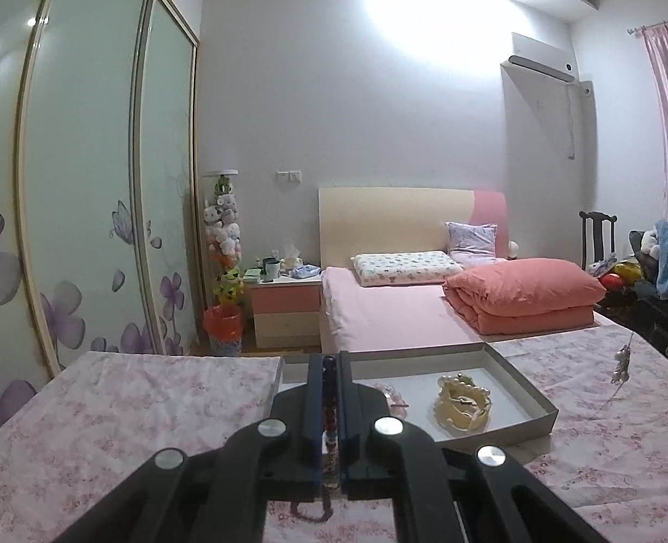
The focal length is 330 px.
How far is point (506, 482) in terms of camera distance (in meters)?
0.06

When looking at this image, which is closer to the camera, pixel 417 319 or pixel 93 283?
pixel 93 283

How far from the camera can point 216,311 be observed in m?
2.09

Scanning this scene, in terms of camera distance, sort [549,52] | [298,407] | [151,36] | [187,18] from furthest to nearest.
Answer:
[549,52] > [187,18] > [151,36] > [298,407]

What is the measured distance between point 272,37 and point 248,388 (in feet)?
8.33

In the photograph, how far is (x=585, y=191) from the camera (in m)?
2.52

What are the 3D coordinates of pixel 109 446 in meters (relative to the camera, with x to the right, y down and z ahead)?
(-0.267, 0.206, 0.288)

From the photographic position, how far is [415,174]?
235.9cm

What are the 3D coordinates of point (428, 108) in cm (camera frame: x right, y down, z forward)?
(72.6, -124.9, 226.4)

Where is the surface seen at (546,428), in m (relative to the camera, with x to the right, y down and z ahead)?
(0.252, 0.182, 0.301)

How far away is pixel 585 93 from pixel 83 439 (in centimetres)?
400.3

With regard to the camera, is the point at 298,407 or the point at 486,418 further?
the point at 486,418

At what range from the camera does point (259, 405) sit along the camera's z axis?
1.331ft

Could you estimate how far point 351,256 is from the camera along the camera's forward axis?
2343 mm

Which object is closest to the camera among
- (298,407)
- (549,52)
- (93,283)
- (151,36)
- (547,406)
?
(298,407)

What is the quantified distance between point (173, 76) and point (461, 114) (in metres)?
2.11

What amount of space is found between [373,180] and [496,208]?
3.305 feet

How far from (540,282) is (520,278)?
0.319ft

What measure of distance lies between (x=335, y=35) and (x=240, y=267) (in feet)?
6.29

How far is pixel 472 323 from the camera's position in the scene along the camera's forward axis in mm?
1393

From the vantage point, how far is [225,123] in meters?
2.16

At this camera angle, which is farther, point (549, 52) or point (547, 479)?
point (549, 52)

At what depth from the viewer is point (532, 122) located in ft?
7.70
